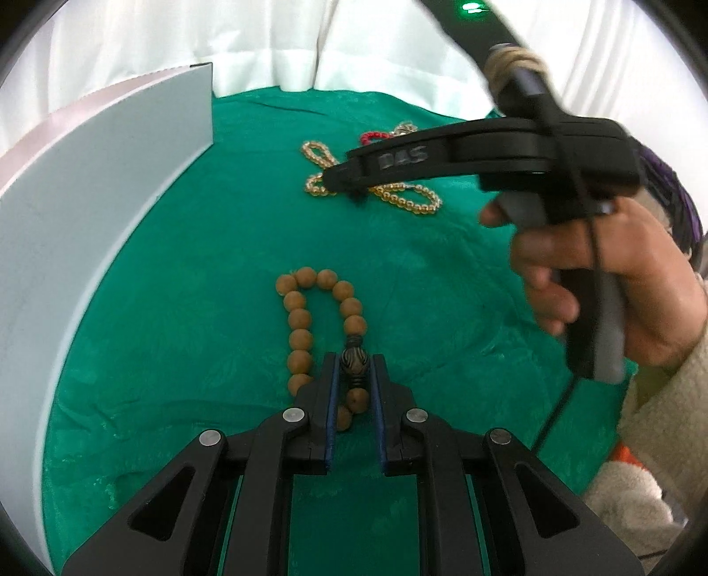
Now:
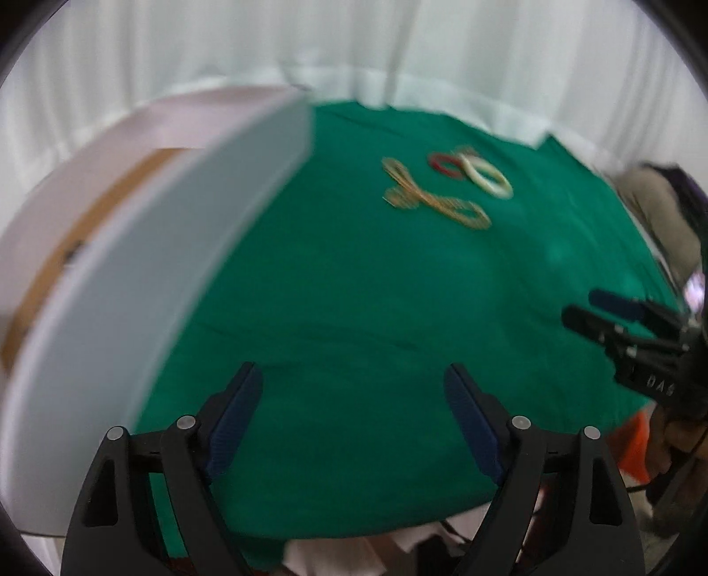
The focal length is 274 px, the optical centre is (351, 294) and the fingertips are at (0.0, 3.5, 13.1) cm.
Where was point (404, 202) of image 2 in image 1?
[328, 190]
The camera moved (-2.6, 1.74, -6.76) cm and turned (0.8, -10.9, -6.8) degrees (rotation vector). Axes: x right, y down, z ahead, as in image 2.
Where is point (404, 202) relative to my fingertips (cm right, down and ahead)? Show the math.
In image 1: (328, 190)
Lens distortion: too large to triangulate
Depth ~ 28.4 cm
Right of the camera ~ 5.8 cm
Down from the camera ~ -10.0 cm
Offset = (right, down, depth) - fingertips = (5.8, -10.0, 28.4) - (0.0, 3.5, 13.1) = (5.8, -13.5, 15.3) cm
Between the fingers? no
